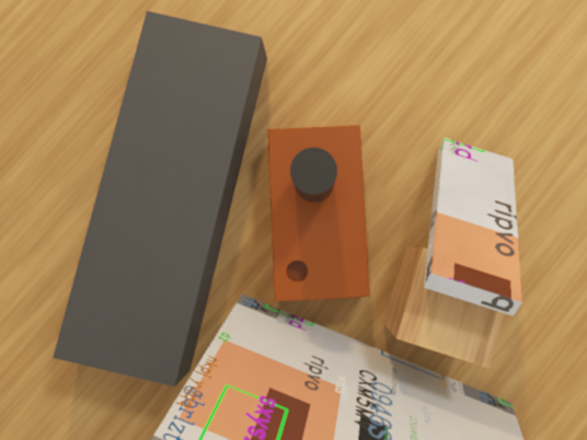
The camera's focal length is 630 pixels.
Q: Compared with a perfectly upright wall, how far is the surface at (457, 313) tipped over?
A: 90 deg
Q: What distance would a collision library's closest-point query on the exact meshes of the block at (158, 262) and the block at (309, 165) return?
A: 0.5 in
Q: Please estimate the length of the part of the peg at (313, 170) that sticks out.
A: 2.2 in
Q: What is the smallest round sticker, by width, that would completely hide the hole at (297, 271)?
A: 0.4 in
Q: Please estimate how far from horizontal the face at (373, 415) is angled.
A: 71 deg
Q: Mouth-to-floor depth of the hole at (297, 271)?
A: 0.3 in
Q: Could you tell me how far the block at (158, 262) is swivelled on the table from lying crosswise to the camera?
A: 77 deg
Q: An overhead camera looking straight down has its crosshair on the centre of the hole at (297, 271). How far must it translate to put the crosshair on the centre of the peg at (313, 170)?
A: 1.8 in
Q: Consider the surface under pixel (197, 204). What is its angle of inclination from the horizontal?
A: 0 deg
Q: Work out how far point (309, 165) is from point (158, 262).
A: 3.9 in
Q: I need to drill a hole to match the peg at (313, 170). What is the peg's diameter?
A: 0.8 in
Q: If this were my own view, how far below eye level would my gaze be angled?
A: 87 deg
